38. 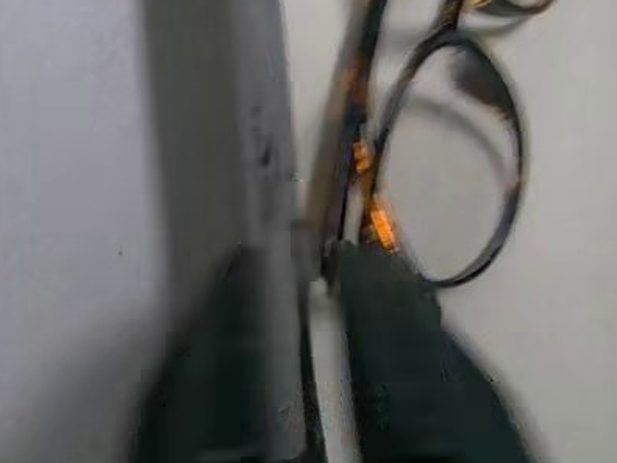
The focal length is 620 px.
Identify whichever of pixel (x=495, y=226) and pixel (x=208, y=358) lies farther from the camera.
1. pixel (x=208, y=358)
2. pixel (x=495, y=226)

2.

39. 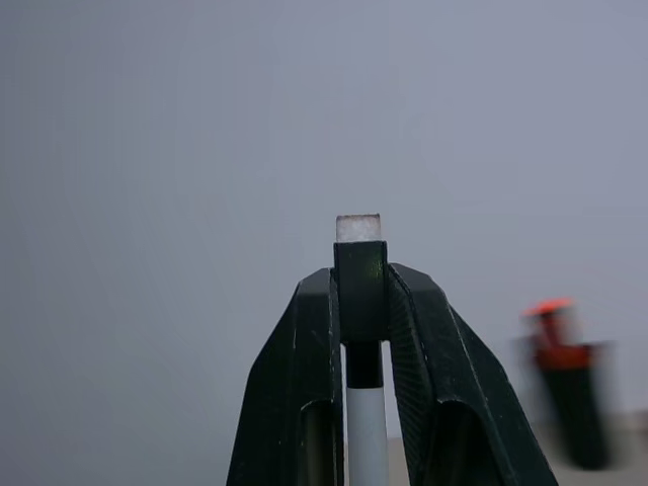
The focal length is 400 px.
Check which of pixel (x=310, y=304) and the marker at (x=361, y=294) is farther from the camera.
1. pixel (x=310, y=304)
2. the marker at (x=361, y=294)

2.

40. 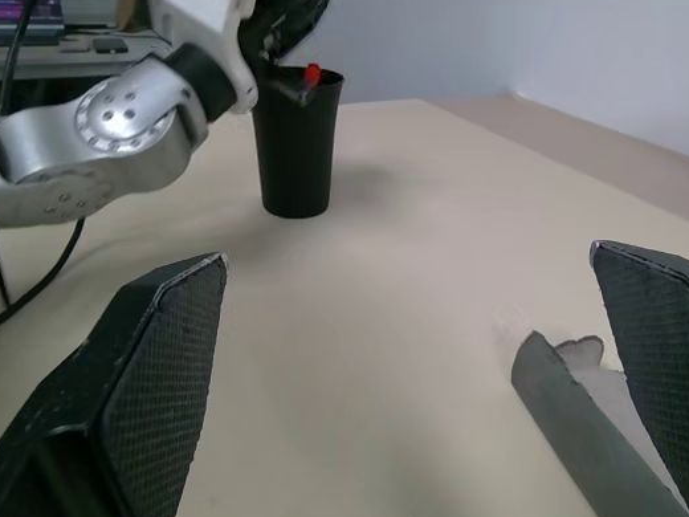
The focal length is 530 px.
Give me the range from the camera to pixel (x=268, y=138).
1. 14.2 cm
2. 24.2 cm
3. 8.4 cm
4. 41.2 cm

4.

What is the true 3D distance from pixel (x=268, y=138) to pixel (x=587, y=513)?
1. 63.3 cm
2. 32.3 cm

2.

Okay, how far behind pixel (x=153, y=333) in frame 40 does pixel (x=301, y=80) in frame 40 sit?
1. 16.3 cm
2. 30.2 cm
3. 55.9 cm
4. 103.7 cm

2.

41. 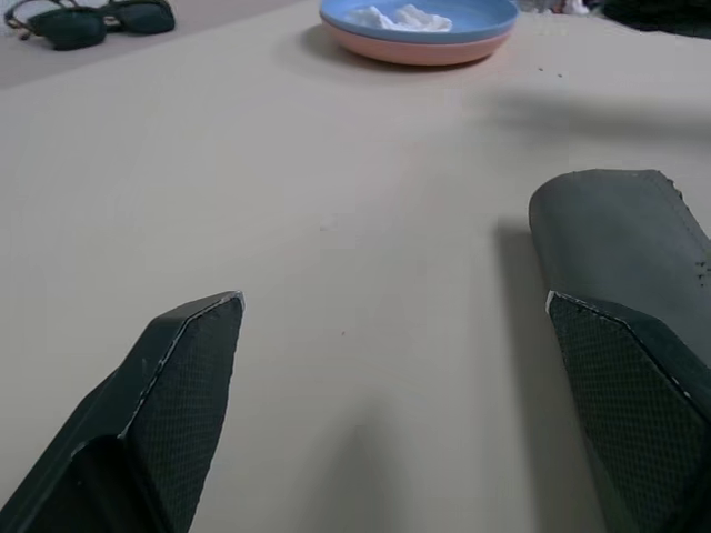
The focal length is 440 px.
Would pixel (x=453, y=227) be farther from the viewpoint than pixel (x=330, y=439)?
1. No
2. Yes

2.

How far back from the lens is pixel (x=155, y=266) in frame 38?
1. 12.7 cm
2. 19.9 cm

1.

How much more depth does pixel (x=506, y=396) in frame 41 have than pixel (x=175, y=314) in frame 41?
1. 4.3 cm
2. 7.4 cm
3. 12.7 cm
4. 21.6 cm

2.

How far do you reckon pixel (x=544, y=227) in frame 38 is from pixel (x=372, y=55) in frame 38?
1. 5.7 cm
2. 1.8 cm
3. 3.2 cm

1.

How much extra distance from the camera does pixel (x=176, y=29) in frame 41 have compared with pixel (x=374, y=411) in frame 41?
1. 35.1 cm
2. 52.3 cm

1.

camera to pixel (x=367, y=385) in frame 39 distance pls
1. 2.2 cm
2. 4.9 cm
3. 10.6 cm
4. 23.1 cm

3.

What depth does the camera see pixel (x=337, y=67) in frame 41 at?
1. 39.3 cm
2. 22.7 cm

1.

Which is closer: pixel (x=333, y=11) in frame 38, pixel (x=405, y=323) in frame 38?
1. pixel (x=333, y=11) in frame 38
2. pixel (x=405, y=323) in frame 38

2.

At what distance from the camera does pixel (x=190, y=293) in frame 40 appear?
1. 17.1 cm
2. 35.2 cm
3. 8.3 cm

3.

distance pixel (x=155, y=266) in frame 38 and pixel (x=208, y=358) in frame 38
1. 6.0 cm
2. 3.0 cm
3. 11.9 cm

1.

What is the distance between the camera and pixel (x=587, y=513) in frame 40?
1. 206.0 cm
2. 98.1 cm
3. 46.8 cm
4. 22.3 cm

4.

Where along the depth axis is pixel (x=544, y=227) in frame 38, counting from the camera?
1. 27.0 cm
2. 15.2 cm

2.

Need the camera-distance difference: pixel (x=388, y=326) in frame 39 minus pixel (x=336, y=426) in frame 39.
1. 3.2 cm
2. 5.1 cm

1.

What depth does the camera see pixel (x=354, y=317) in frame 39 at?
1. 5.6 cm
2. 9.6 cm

2.

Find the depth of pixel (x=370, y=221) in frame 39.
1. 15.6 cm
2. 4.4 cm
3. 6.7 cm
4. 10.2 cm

4.

